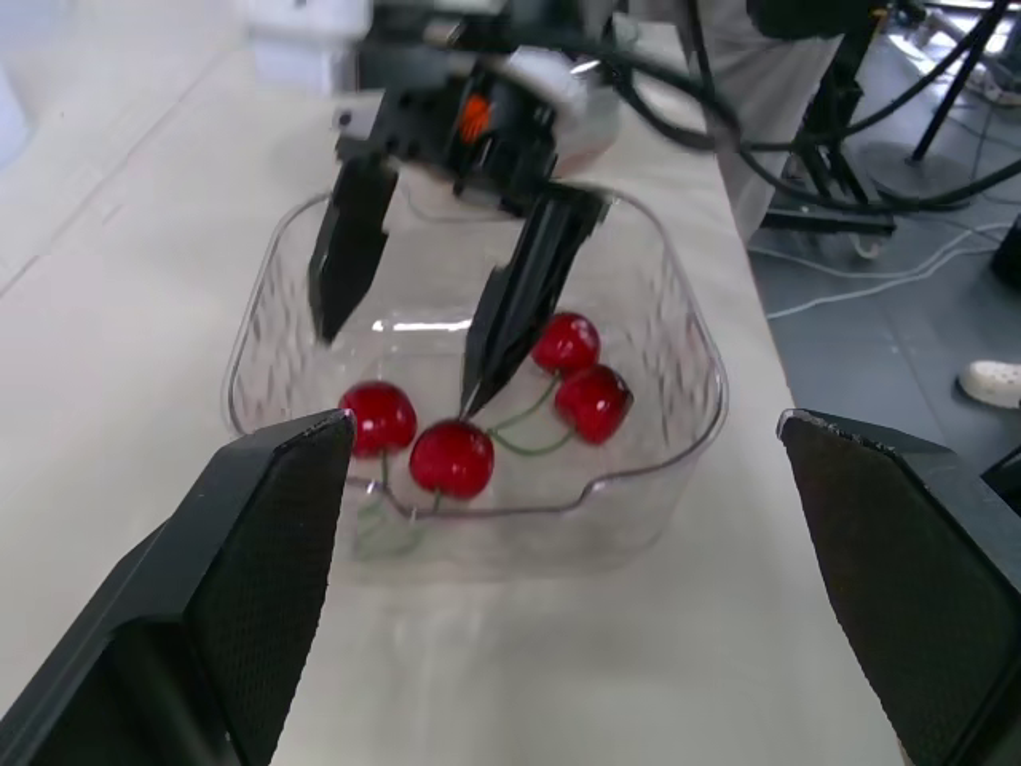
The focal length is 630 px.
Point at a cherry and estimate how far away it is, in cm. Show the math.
Location: (594, 399)
Opposite edges: (569, 376), (619, 425)
Size in the image = √((619 − 569)² + (425 − 376)²) = 70 px
True size ≈ 2.9 cm
Distance = focal length × true size / size in the image = 630 × 2.9 / 70 = 26.1 cm
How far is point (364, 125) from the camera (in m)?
0.215
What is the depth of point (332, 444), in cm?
9.0
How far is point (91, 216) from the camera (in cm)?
36.1
